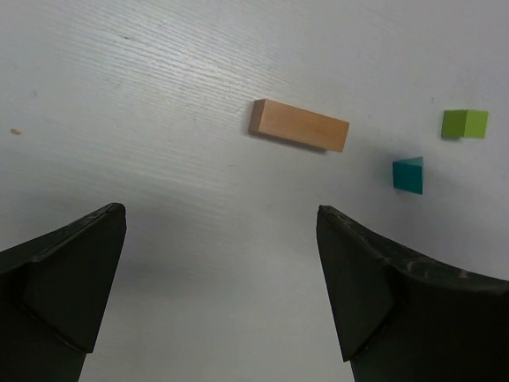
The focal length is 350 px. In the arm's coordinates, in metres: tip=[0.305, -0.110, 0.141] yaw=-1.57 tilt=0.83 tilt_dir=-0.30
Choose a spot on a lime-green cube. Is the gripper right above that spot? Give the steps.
Lime-green cube: at (460, 123)
Going straight down, the gripper lands at: (176, 178)
Gap right in the image: about 0.256 m
Gap up in the image: about 0.044 m
Image right, in the arm's axes = (cos(yaw), sin(yaw)) = (cos(-1.57), sin(-1.57)) = (0.001, -1.000)
Image up, in the arm's axes = (-sin(yaw), cos(yaw)) = (1.000, 0.001)
Move = gap right * image right + gap up * image up = 0.256 * (0.001, -1.000) + 0.044 * (1.000, 0.001) = (0.044, -0.256) m
New position = tip + move = (0.305, -0.110) + (0.044, -0.256) = (0.349, -0.366) m
Length of the move = sqrt(0.044^2 + (-0.256)^2) = 0.260 m
Lined up (within 0.02 m)? 0.260 >= 0.02, so no
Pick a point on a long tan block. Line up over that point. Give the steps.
Long tan block: at (276, 119)
Going straight down, the gripper lands at: (176, 178)
Gap right in the image: about 0.072 m
Gap up in the image: about 0.045 m
Image right, in the arm's axes = (cos(yaw), sin(yaw)) = (cos(-1.57), sin(-1.57)) = (0.001, -1.000)
Image up, in the arm's axes = (-sin(yaw), cos(yaw)) = (1.000, 0.001)
Move = gap right * image right + gap up * image up = 0.072 * (0.001, -1.000) + 0.045 * (1.000, 0.001) = (0.045, -0.072) m
New position = tip + move = (0.305, -0.110) + (0.045, -0.072) = (0.350, -0.182) m
Length of the move = sqrt(0.045^2 + (-0.072)^2) = 0.085 m
Lined up already (within 0.02 m)? 0.085 >= 0.02, so no
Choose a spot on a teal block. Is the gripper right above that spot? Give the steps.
Teal block: at (407, 170)
Going straight down, the gripper lands at: (176, 178)
Gap right in the image: about 0.205 m
Gap up in the image: about 0.002 m
Image right, in the arm's axes = (cos(yaw), sin(yaw)) = (cos(-1.57), sin(-1.57)) = (0.001, -1.000)
Image up, in the arm's axes = (-sin(yaw), cos(yaw)) = (1.000, 0.001)
Move = gap right * image right + gap up * image up = 0.205 * (0.001, -1.000) + 0.002 * (1.000, 0.001) = (0.002, -0.205) m
New position = tip + move = (0.305, -0.110) + (0.002, -0.205) = (0.307, -0.315) m
Length of the move = sqrt(0.002^2 + (-0.205)^2) = 0.205 m
Lined up (within 0.02 m)? 0.205 >= 0.02, so no
